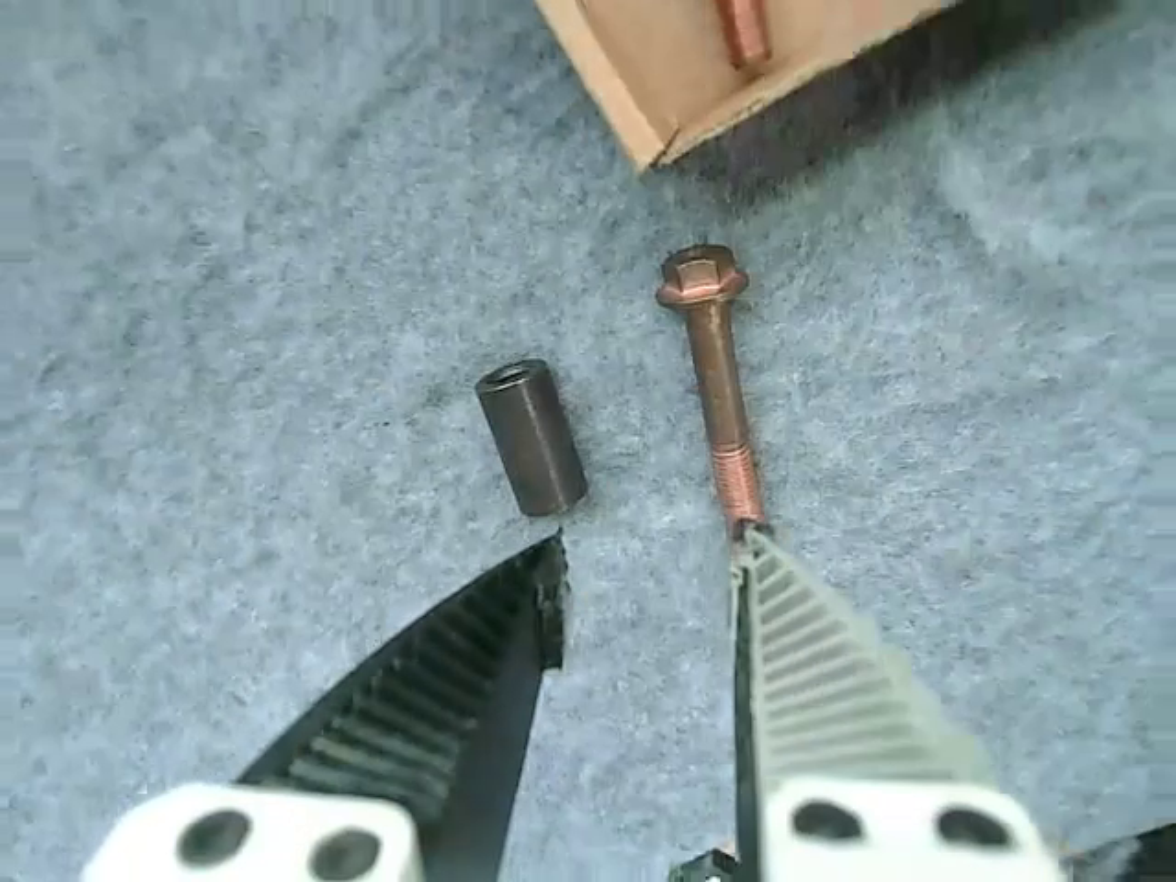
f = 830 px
Estimate the loose sleeve's real width, not how big it looks in the image. A rough figure will do.
17 millimeters.

I'm curious how long the loose sleeve is.
1: 37 millimeters
2: 52 millimeters
3: 73 millimeters
1

Which has the larger depth value, the cardboard box or the copper-coloured bolt?
1: the cardboard box
2: the copper-coloured bolt
2

What is the direct line distance between the loose sleeve at (x=531, y=436) and the copper-coloured bolt at (x=712, y=386)?
1: 65 millimeters
2: 42 millimeters
2

How far away from the viewer does the loose sleeve sit?
1: 112 millimeters
2: 188 millimeters
3: 535 millimeters
4: 317 millimeters
2

